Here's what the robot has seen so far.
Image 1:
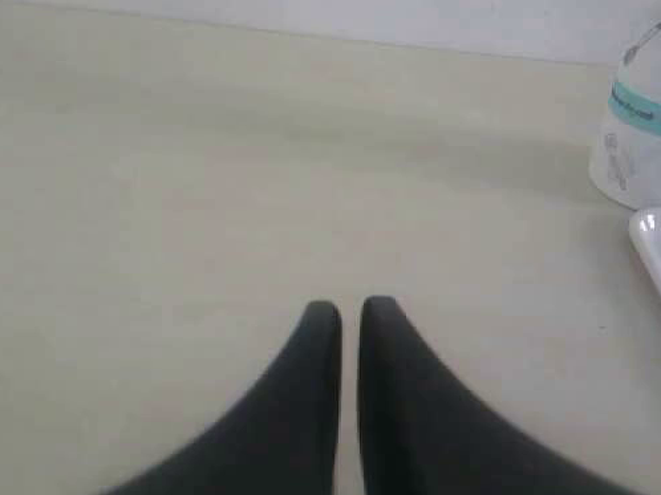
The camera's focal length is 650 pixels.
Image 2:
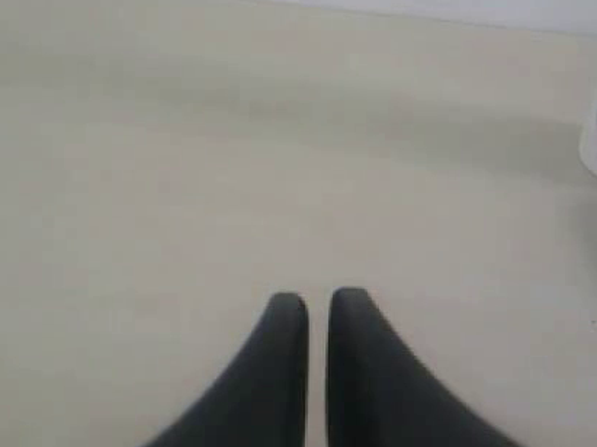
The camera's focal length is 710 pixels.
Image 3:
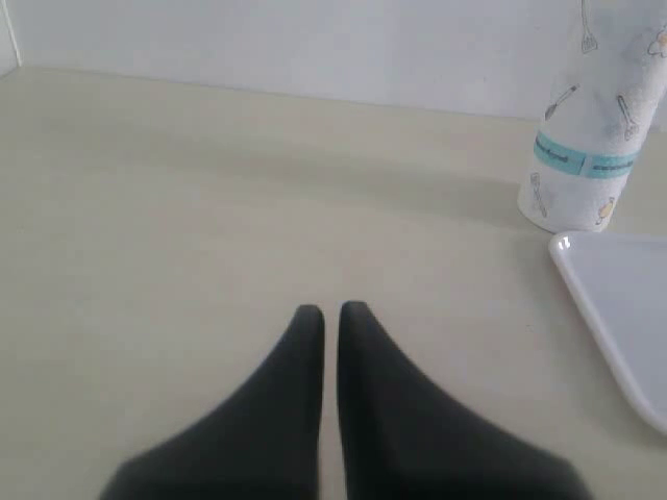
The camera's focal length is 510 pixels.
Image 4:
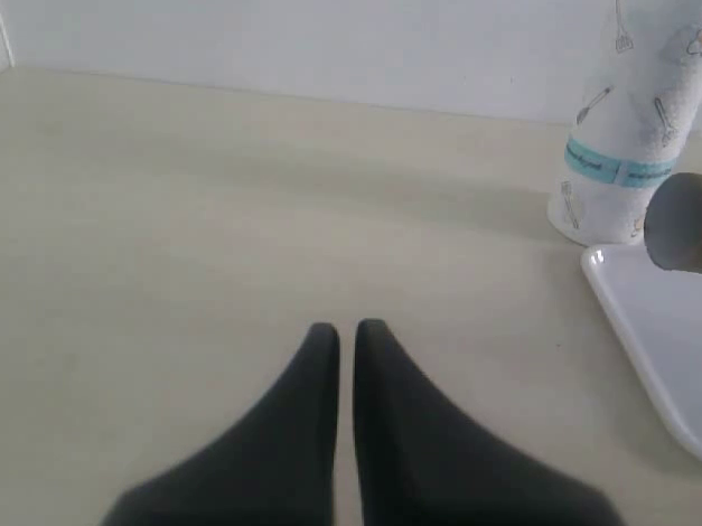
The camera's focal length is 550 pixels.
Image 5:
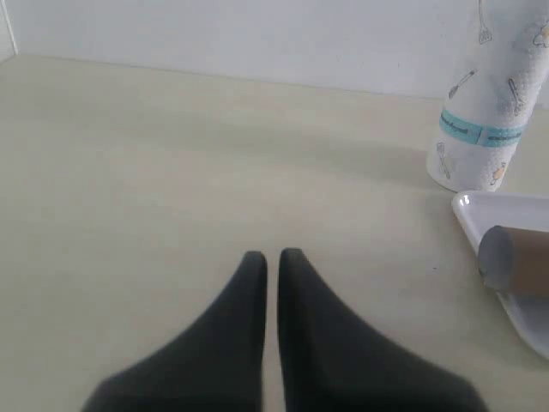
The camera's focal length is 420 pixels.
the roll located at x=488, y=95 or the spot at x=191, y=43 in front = The roll located at x=488, y=95.
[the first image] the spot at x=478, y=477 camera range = 6.3 cm.
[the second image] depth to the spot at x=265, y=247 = 37.1 cm.
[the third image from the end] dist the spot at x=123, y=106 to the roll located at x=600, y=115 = 47.5 cm.
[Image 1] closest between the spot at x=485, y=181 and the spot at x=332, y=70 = The spot at x=485, y=181.
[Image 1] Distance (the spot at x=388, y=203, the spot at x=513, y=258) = 8.6 cm.
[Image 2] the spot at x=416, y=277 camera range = 35.9 cm.
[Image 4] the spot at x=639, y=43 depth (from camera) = 36.3 cm.
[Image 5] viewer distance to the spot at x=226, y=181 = 42.0 cm.
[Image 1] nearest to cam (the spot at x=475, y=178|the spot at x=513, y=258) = The spot at x=513, y=258.
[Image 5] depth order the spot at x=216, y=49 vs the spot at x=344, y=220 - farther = The spot at x=216, y=49.
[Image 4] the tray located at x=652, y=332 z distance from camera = 35.7 cm.
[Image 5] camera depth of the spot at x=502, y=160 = 42.2 cm.
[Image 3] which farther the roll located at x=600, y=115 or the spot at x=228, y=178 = The spot at x=228, y=178.
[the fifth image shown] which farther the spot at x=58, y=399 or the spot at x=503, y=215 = The spot at x=503, y=215.
